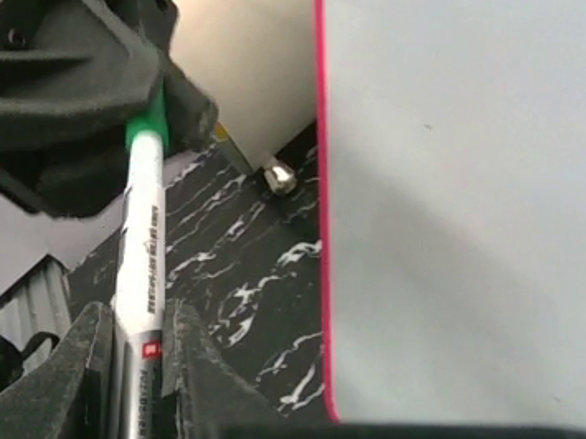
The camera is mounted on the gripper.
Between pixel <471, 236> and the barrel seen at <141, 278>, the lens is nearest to the barrel seen at <141, 278>.
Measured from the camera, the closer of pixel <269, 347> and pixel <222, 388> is pixel <222, 388>.
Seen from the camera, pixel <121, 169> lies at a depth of 211 mm.
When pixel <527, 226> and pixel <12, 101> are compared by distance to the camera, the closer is pixel <12, 101>.
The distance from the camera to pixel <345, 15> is 319 mm.
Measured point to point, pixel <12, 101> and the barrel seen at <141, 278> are 90 mm apart.
